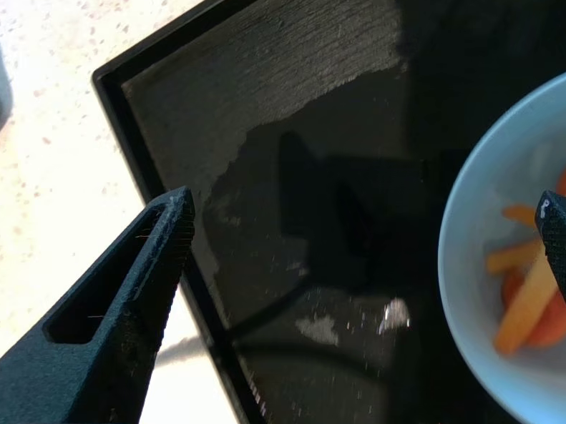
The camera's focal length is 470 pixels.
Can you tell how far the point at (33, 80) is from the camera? Its depth is about 25.8 cm.
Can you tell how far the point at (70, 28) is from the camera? Its depth is about 24.9 cm.
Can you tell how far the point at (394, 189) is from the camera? Its depth is about 19.6 cm.
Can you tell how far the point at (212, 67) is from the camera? Its depth is about 22.0 cm.
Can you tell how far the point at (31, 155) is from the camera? Its depth is about 26.2 cm.
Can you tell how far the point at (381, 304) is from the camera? Its depth is about 20.2 cm.
